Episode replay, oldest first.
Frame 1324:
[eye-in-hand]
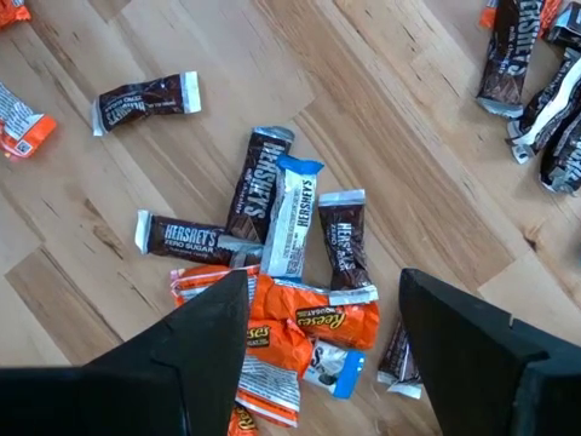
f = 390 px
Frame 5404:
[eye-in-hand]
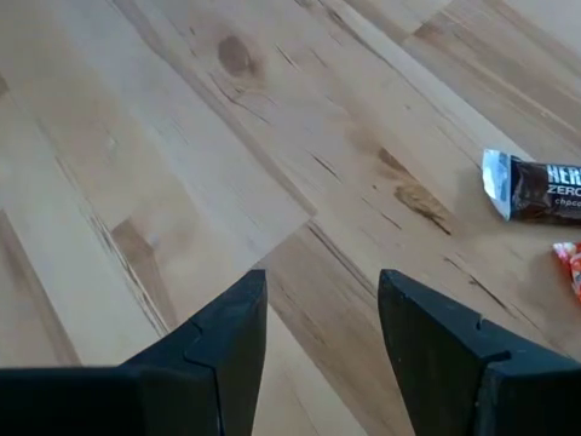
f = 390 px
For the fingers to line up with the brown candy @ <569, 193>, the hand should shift 10 centimetres right.
